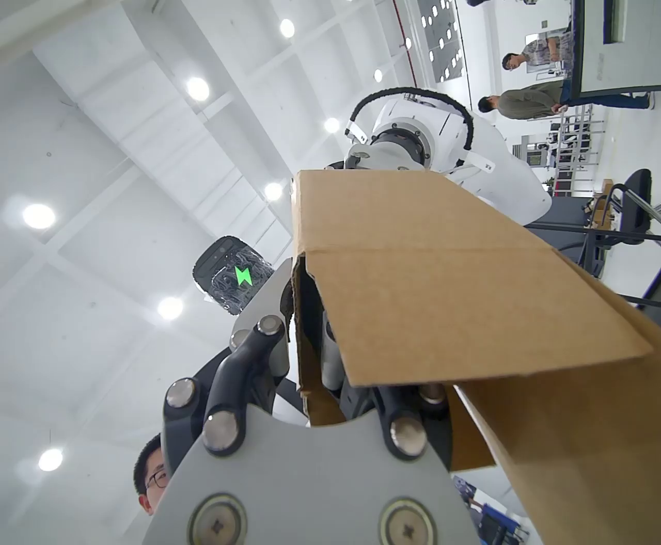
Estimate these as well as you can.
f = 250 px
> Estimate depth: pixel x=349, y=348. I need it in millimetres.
69 mm
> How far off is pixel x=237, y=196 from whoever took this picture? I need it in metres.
4.360 m
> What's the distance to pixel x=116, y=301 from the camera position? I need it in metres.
3.879 m
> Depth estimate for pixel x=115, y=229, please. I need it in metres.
3.733 m
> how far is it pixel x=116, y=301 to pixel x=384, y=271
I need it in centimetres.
506.2 cm
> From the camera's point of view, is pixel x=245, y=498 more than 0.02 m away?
yes
